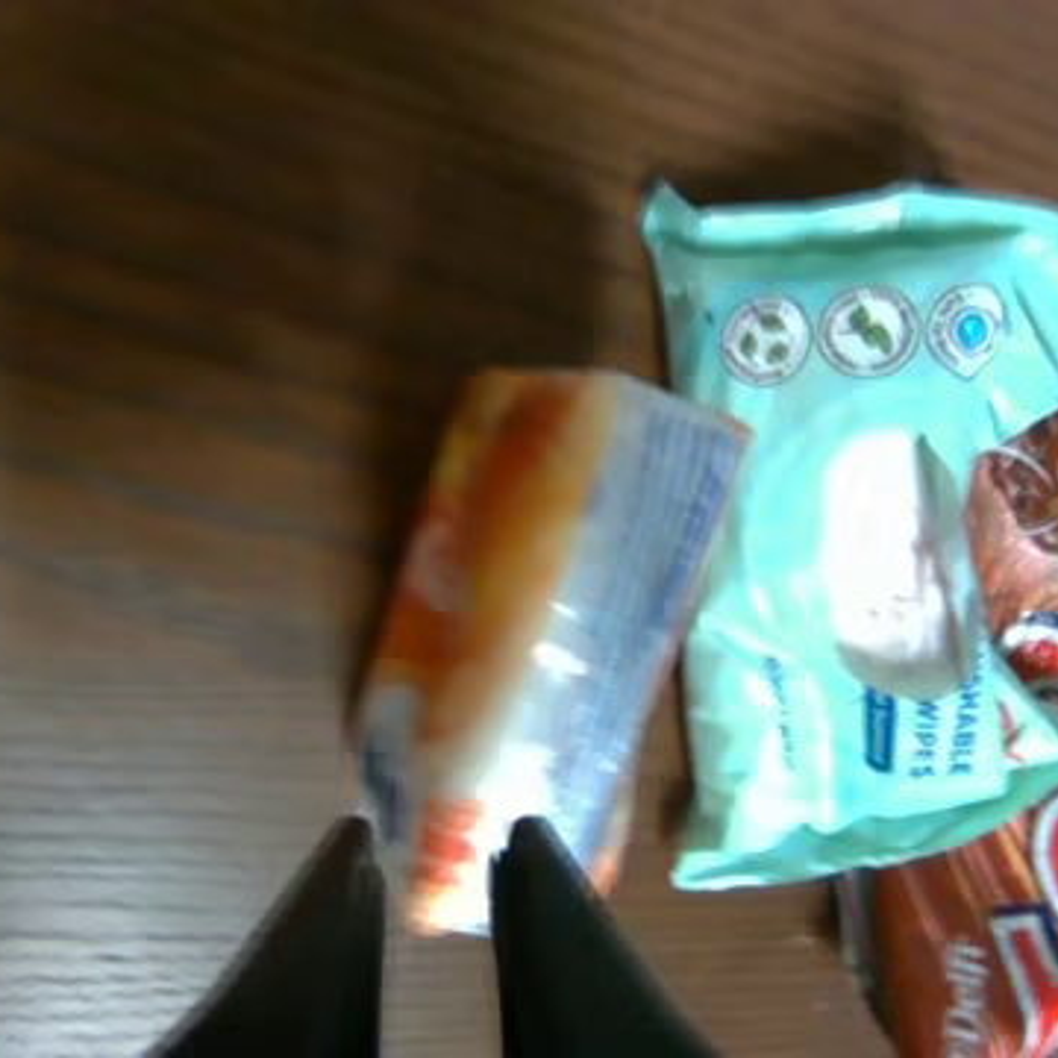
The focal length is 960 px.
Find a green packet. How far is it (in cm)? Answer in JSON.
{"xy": [894, 318], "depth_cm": 14.2}
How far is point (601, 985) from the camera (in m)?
0.061
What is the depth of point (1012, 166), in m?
0.194
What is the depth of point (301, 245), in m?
0.150
